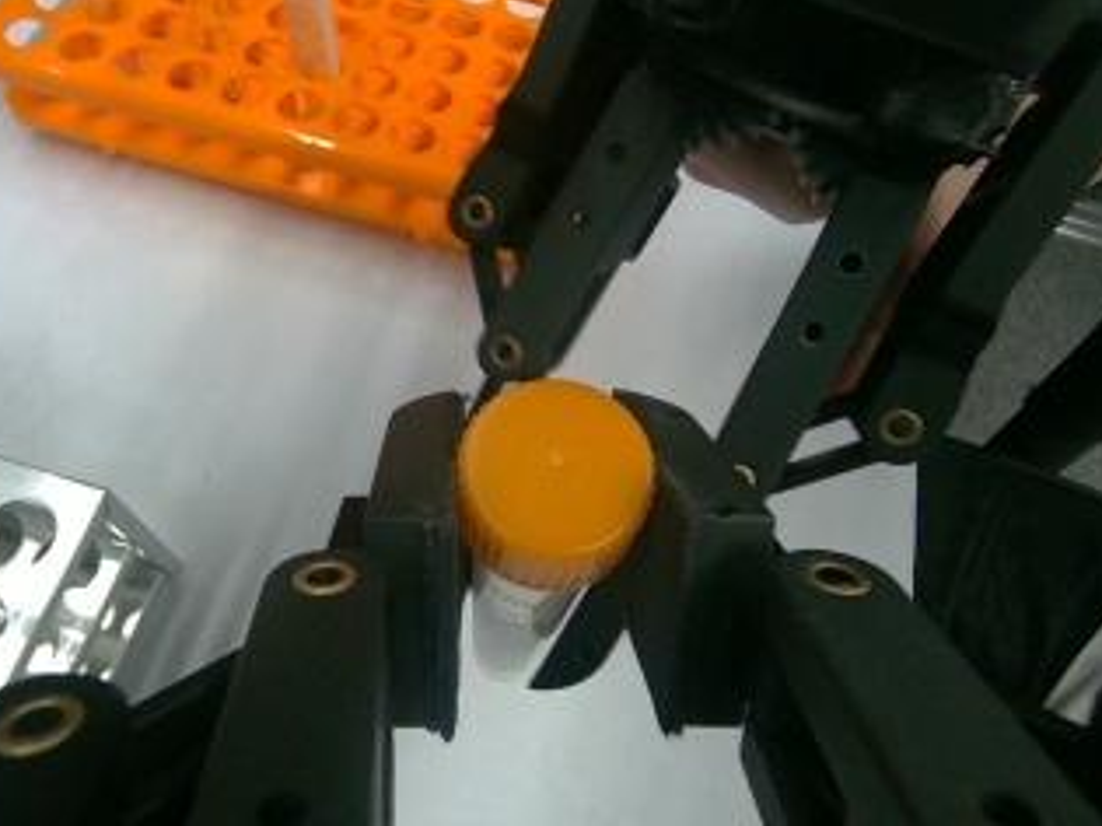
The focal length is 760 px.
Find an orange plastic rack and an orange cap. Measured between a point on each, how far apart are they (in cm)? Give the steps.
Orange plastic rack: pixel (148, 71), depth: about 28.8 cm
Orange cap: pixel (554, 449), depth: about 7.5 cm
Difference in the image plane: about 18.5 cm
Depth difference = 28.8 - 7.5 = 21.3 cm
Distance = sqrt(difference in the image plane^2 + depth difference^2) = sqrt(18.5^2 + 21.3^2) = 28.2 cm
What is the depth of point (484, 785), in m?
0.237
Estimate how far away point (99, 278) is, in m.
0.303
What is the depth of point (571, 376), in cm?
30.1
